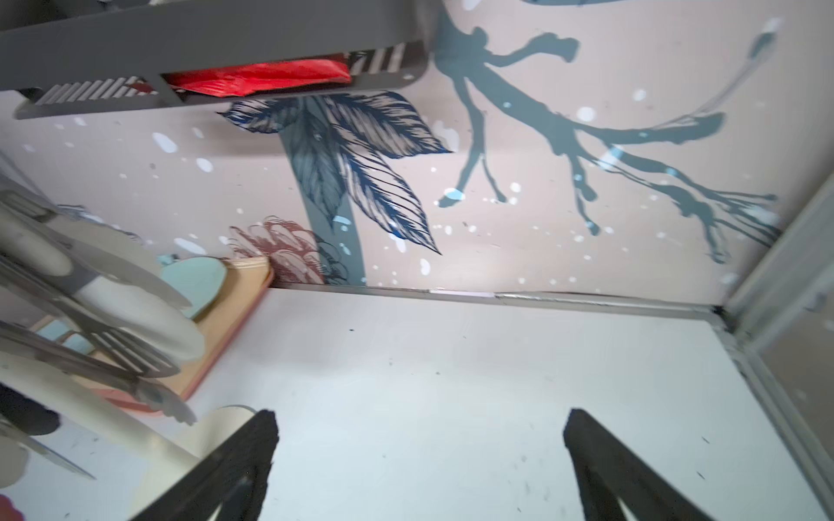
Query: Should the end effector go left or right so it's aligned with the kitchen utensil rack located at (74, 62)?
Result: left
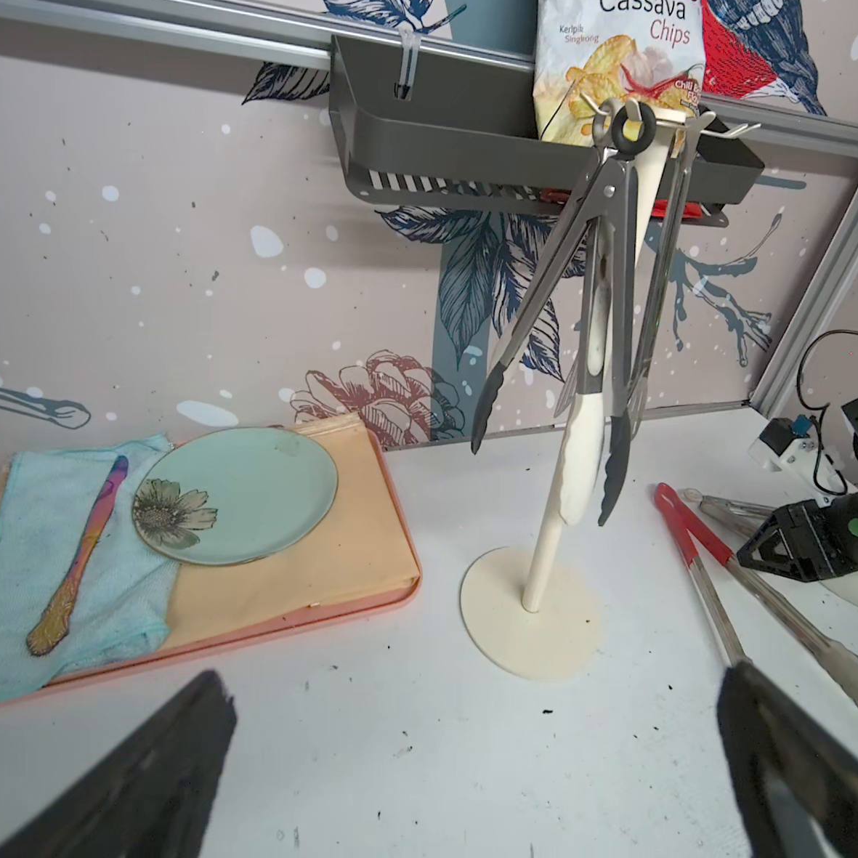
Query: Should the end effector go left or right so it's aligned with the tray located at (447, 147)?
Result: left
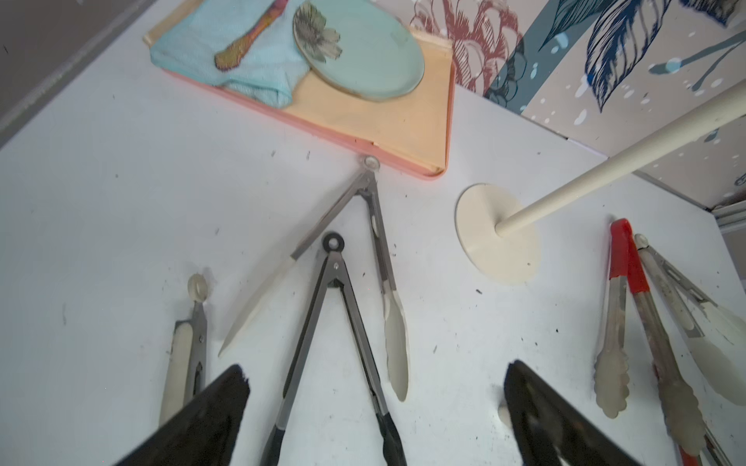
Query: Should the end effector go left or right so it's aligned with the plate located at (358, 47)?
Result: left
